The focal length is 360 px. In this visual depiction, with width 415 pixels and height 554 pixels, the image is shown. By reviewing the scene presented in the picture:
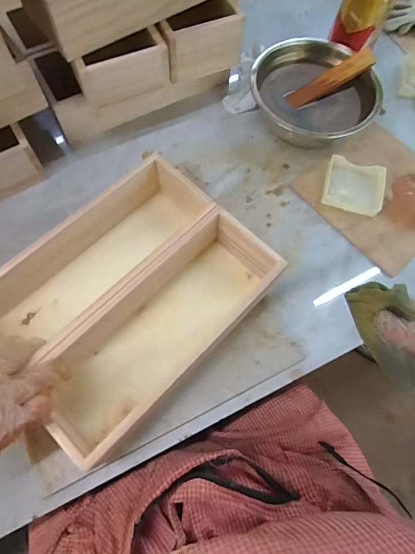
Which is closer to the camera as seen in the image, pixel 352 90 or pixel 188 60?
pixel 188 60

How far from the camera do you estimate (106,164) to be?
19.39 inches

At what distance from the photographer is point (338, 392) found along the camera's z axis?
3.988 feet

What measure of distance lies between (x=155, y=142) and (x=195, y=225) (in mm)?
202

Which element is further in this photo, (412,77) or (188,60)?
(412,77)

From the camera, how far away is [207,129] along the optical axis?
52.5 centimetres

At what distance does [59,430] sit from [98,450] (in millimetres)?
38

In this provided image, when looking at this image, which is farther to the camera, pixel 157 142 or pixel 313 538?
pixel 157 142

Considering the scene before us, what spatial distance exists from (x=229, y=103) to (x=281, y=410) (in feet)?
1.452

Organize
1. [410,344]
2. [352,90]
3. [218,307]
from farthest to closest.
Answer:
[352,90] → [218,307] → [410,344]

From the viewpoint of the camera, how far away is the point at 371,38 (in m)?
0.529

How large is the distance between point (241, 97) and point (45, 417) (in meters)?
0.486

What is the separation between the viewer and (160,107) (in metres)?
0.559

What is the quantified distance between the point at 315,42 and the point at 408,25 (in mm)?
236

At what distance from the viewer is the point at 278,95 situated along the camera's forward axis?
0.505 metres

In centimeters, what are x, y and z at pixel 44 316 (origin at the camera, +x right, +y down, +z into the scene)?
(-18.3, 4.5, 40.3)

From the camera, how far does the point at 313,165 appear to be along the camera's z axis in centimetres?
50.8

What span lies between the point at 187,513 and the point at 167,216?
0.330m

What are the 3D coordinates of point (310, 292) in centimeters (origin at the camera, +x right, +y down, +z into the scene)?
(12.6, 1.9, 43.9)

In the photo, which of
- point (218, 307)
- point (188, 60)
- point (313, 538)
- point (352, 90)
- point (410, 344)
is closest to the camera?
point (313, 538)

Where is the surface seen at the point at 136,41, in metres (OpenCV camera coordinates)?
(-0.082, -0.271, 0.413)

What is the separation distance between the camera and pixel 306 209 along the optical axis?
47.9 cm

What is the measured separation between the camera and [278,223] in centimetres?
47.2
